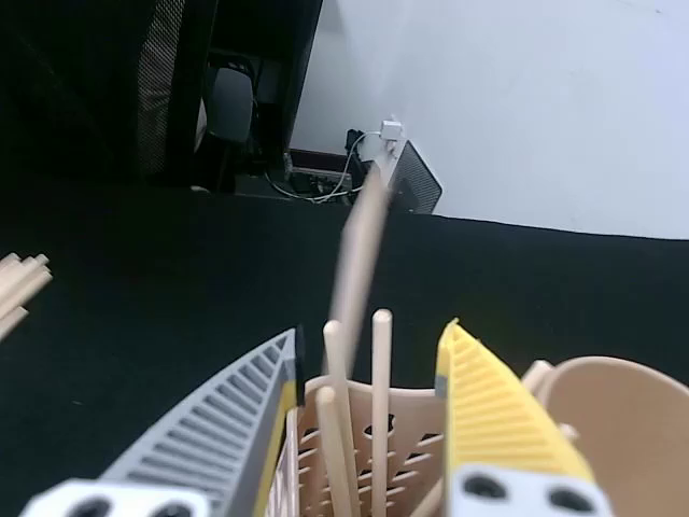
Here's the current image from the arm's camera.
Assess if the surface at [626, 16] is at a larger distance from the camera than the surface at [660, 337]. Answer: yes
Which is farther away in this picture, the surface at [104, 209] or the surface at [587, 290]? Answer: the surface at [587, 290]
Of the surface at [338, 220] and the surface at [550, 198], which has the smaller depth? Answer: the surface at [338, 220]
How far away does the surface at [520, 85] sit from the point where this was shot? (Unit: centimeters) Round it. Write numbers in words. Answer: ninety-five centimetres
